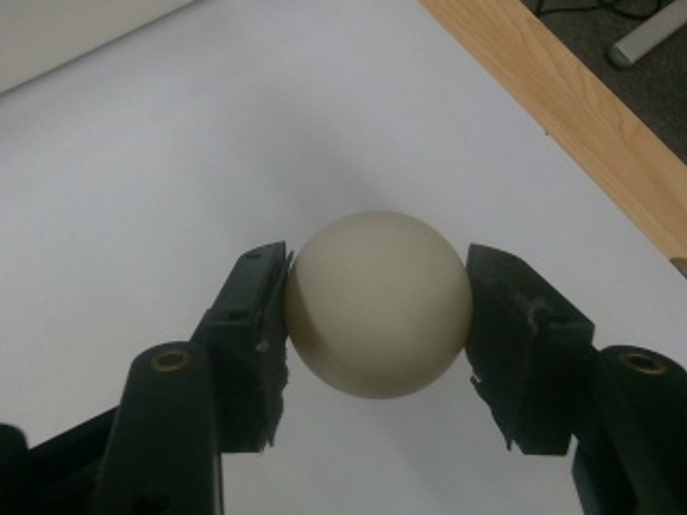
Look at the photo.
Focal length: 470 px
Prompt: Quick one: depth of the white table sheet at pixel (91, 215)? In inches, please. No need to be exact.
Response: Around 10 in

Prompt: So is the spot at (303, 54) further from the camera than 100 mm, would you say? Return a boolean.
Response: True

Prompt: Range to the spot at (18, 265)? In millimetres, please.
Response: Around 244 mm

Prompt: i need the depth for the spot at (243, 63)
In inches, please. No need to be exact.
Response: Around 12 in

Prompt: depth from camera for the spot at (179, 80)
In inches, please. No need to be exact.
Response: Around 11 in

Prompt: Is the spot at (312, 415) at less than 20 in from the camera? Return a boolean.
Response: True

